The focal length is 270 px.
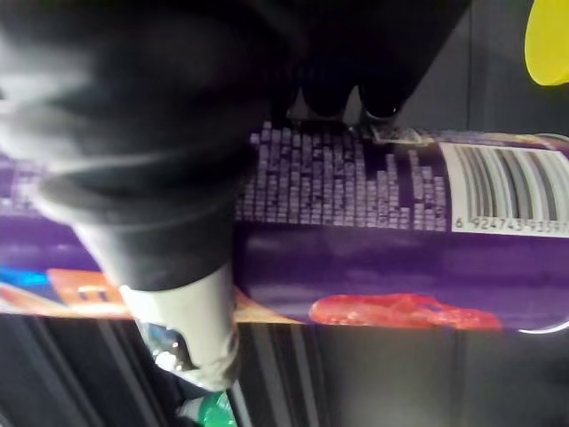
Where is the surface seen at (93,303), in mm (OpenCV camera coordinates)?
(-60, 26, 87)

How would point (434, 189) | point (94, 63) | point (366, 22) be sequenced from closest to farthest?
point (94, 63) < point (366, 22) < point (434, 189)

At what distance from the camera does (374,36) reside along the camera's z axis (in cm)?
6.4

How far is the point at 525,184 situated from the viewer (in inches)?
3.24

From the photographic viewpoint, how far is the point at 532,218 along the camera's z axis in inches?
3.14

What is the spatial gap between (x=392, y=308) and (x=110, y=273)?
0.258 ft

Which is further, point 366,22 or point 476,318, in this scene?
point 476,318

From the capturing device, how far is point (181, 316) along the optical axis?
0.068 metres

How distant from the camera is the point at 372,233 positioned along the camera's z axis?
0.078 meters

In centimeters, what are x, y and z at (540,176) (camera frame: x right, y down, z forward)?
(8.3, -1.5, 8.3)

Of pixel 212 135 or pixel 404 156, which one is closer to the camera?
pixel 212 135

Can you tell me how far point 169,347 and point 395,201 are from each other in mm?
76

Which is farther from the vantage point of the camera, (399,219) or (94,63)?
(399,219)

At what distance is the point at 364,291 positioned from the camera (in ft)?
0.265

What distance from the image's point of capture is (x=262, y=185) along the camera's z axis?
8.1 centimetres

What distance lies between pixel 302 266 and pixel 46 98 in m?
0.065

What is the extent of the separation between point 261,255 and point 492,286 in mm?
70

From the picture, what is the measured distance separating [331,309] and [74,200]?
0.071 meters

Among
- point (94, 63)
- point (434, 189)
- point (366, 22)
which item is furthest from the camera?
point (434, 189)

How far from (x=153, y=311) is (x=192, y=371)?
0.026 metres

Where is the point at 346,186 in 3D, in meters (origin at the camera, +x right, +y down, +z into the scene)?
(0.021, -0.011, 0.082)

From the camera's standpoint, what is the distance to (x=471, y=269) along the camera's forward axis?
79mm

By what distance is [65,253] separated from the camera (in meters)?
0.078
